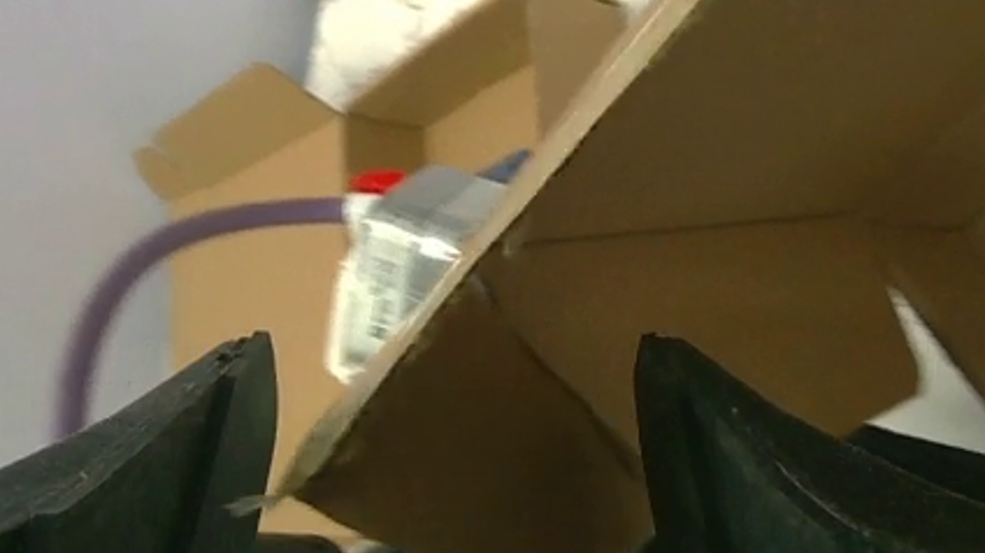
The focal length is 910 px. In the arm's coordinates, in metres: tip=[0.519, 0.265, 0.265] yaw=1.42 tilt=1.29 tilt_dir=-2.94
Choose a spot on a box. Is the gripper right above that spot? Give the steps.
Box: pixel (472, 98)
Where the gripper would land: (972, 401)
Offset right in the picture ~ -0.286 m
Offset up in the picture ~ 0.203 m
Picture right, in the arm's axes = (cos(yaw), sin(yaw)) = (cos(1.42), sin(1.42)) = (0.150, 0.989)
Picture up, in the arm's axes = (-sin(yaw), cos(yaw)) = (-0.989, 0.150)
Move = offset right * picture right + offset up * picture up = -0.286 * (0.150, 0.989) + 0.203 * (-0.989, 0.150) = (-0.244, -0.252) m
New position = tip + move = (0.519, 0.265) + (-0.244, -0.252) = (0.275, 0.013) m
Length of the move = sqrt((-0.244)**2 + (-0.252)**2) = 0.351 m
Lined up (within 0.02 m)? 0.351 >= 0.02, so no
